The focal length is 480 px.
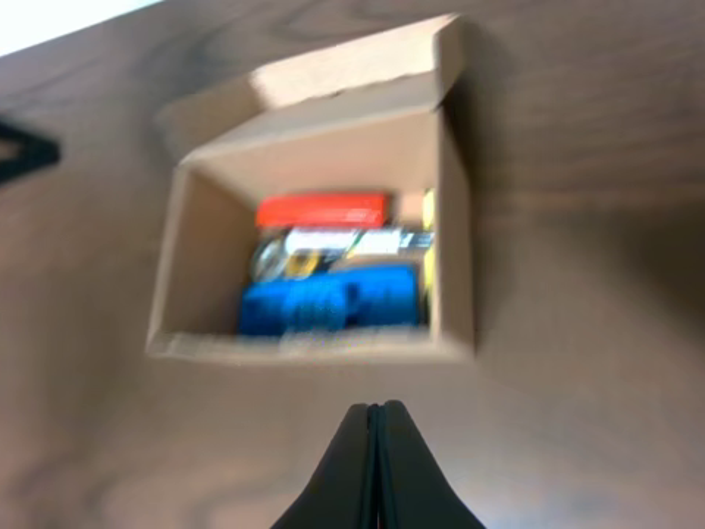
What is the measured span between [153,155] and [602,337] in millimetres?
464

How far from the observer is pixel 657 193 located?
0.302 m

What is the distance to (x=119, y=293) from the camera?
0.477 m

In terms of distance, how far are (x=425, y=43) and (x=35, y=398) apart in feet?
1.618

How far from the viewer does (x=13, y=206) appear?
0.598 m

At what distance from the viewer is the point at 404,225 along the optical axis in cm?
36.7

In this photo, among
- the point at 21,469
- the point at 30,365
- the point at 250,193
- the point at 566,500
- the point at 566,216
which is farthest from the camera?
the point at 30,365

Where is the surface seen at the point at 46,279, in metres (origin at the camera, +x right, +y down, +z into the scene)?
(-0.329, 0.017, 0.530)

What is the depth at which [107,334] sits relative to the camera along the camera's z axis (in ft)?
1.537

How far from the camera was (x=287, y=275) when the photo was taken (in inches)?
15.13

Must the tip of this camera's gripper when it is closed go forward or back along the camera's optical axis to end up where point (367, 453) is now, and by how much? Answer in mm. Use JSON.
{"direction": "back", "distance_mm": 21}

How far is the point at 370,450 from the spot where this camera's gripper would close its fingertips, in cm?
2.1

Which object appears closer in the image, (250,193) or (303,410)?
(303,410)

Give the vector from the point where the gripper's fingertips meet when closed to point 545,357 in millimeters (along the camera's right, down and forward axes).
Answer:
(120, 26, 207)

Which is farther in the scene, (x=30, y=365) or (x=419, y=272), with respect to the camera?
(x=30, y=365)

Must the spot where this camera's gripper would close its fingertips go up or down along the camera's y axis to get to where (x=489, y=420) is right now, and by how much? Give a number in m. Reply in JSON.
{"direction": "down", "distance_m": 0.067}

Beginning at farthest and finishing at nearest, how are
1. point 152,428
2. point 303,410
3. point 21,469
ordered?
point 21,469, point 152,428, point 303,410

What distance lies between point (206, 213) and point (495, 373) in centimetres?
23.8

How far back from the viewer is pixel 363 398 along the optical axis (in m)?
0.344

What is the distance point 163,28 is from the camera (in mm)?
582

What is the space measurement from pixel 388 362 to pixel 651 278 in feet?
0.598

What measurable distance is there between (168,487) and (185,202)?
23.0 centimetres

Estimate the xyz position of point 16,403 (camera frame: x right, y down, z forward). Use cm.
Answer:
(-33.4, 13.9, 49.2)

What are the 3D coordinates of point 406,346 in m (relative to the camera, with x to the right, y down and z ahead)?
(0.028, 0.041, 0.242)

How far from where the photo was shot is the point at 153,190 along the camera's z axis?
0.502 meters

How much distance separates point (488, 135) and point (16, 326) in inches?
20.44
